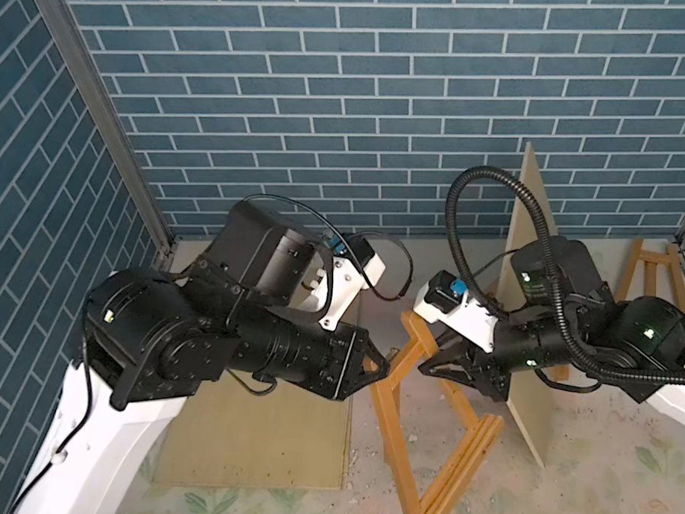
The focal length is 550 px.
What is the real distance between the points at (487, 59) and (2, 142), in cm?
75.2
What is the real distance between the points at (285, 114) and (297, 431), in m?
0.577
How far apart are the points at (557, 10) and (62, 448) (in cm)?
89.8
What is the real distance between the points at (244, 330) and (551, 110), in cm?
81.0
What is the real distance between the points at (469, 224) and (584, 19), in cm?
47.3
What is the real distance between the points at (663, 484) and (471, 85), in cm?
75.1
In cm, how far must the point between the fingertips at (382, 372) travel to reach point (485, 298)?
13.0
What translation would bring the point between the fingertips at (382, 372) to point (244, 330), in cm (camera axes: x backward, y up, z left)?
14.8, 5.5, 9.7
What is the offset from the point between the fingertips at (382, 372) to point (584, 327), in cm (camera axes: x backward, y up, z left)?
6.8, 5.1, -18.5
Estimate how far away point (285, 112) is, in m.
1.022
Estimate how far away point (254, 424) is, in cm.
93.3
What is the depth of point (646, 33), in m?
0.916
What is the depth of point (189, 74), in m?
0.972
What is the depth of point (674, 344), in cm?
46.3
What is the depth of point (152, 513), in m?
0.857
